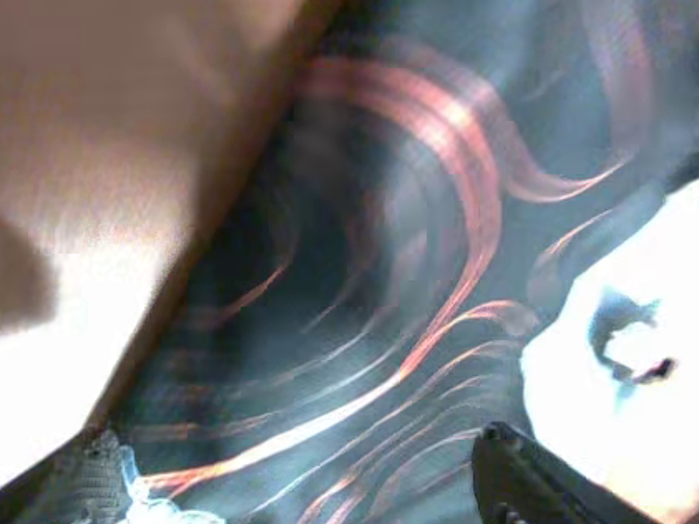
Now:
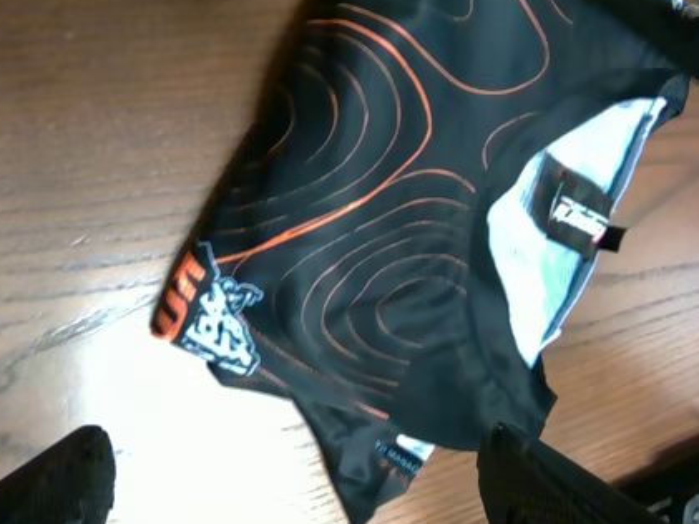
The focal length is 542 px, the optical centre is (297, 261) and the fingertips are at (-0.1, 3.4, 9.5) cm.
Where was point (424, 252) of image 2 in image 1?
[464, 429]
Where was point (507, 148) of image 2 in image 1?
[572, 254]
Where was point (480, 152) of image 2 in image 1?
[544, 266]
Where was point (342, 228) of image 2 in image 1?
[358, 426]
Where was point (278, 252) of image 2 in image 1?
[254, 470]
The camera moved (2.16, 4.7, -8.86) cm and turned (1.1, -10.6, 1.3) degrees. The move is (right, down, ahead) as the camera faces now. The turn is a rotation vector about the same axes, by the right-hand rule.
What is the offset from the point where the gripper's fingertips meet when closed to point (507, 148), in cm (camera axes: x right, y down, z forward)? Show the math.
Match in image 1: (572, 254)
Lens distortion: small
Corrected for the turn = (572, 254) rotated by (-1.1, 10.6, -1.3) degrees = (713, 256)
Shift in x = 713 - 507 = 206 px
Pixels from centre = 713 - 297 = 416 px
Depth = (focal length * move right - pixels from centre * move ahead) / shift = (542 * 2.16 - 416 * (-8.86)) / 206 = (1170.72 - (-3685.76)) / 206 = 4856.48 / 206 = 23.6 cm
Right of the camera = (x - centre x) * depth / focal length = (507 - 297) * 23.6 / 542 = 9.1 cm
Down from the camera = (y - centre y) * depth / focal length = (148 - 261) * 23.6 / 542 = -4.9 cm
Offset = (right, down, depth) - fingertips = (9.1, -4.9, 23.6) - (-0.1, 3.4, 9.5) = (9.2, -8.3, 14.1) cm
Between the fingers? no
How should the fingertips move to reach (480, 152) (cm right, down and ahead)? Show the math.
Match in image 1: (544, 266)
Lens distortion: small
Corrected for the turn = (544, 266) rotated by (-1.1, 10.6, -1.3) degrees = (678, 270)
Shift in x = 678 - 480 = 198 px
Pixels from centre = 678 - 297 = 381 px
Depth = (focal length * move right - pixels from centre * move ahead) / shift = (542 * 2.16 - 381 * (-8.86)) / 198 = (1170.72 - (-3375.66)) / 198 = 4546.38 / 198 = 23.0 cm
Right of the camera = (x - centre x) * depth / focal length = (480 - 297) * 23.0 / 542 = 7.8 cm
Down from the camera = (y - centre y) * depth / focal length = (152 - 261) * 23.0 / 542 = -4.6 cm
Offset = (right, down, depth) - fingertips = (7.8, -4.6, 23.0) - (-0.1, 3.4, 9.5) = (7.9, -8.0, 13.5) cm
Between the fingers? no
